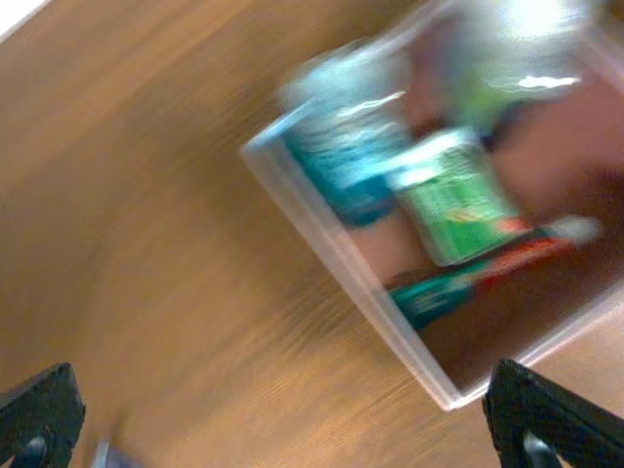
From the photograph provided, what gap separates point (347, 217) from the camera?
307 mm

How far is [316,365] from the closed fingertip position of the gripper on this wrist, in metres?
0.238

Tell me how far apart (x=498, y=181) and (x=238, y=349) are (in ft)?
0.779

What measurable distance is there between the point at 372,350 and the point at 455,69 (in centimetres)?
20.3

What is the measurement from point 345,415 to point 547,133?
0.853 ft

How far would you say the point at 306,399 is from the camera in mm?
321

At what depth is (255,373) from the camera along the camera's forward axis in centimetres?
32.7

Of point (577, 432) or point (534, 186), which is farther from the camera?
point (534, 186)

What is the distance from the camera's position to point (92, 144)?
0.372 m

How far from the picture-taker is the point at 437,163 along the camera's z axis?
0.992 ft

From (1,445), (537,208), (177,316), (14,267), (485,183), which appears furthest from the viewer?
(14,267)

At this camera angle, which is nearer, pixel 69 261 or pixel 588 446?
pixel 588 446

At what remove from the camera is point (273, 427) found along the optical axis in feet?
1.052

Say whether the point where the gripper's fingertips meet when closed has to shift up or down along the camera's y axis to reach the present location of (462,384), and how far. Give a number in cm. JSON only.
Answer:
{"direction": "down", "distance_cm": 5.0}

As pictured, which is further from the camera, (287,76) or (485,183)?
(287,76)

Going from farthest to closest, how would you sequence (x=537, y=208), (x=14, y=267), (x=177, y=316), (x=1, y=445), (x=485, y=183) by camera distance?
(x=14, y=267)
(x=177, y=316)
(x=537, y=208)
(x=485, y=183)
(x=1, y=445)

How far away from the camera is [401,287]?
32.3 cm

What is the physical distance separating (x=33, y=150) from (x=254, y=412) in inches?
12.26

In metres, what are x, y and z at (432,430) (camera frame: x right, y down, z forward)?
(0.086, 0.142, 0.308)

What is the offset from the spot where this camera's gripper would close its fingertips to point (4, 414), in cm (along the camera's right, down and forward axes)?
(-4.5, -0.3, -2.7)

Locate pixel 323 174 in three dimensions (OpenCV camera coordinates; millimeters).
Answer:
(7, -38, 276)

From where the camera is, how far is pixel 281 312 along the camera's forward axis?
332 mm

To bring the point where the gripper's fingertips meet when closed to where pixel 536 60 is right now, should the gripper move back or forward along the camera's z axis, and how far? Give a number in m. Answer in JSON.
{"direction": "forward", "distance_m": 0.132}

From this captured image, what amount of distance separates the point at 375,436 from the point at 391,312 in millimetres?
91

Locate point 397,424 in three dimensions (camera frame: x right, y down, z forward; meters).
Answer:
(0.062, 0.139, 0.311)

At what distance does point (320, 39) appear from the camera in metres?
0.359

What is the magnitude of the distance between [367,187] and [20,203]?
1.042 ft
